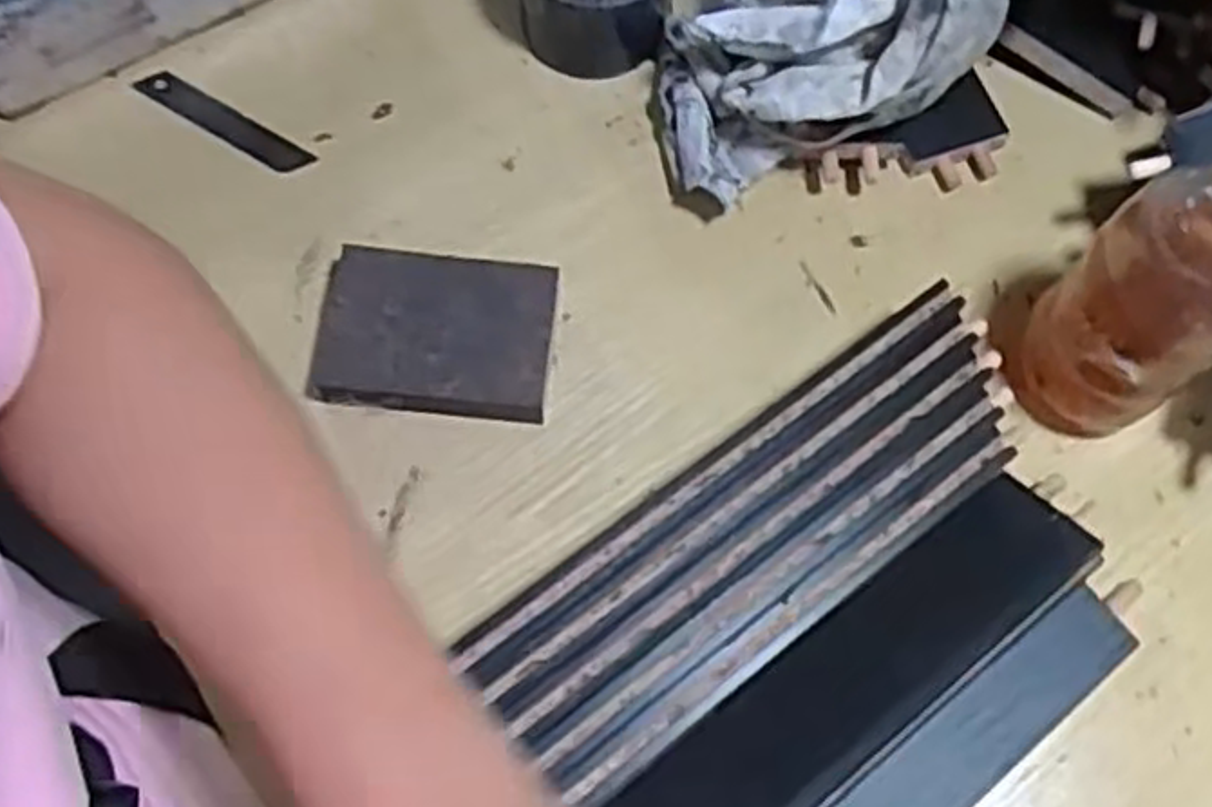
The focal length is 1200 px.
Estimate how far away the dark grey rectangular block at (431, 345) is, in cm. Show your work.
Edge pixels: (317, 322), (551, 347)
Physical size ≈ 10.5 cm
Size in pixels = sqrt((551 - 317)^2 + (347 - 322)^2) = 235 px
Depth = focal length * physical size / size in pixels = 1200 * 10.5 / 235 = 53.6 cm
